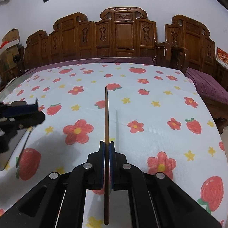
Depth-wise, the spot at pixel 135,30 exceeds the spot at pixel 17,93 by 476 millimetres.
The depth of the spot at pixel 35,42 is 1117 millimetres.
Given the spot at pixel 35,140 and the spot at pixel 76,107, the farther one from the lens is the spot at pixel 76,107.
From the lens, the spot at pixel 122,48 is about 1029 millimetres away.
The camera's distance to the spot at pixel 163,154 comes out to 173 millimetres.
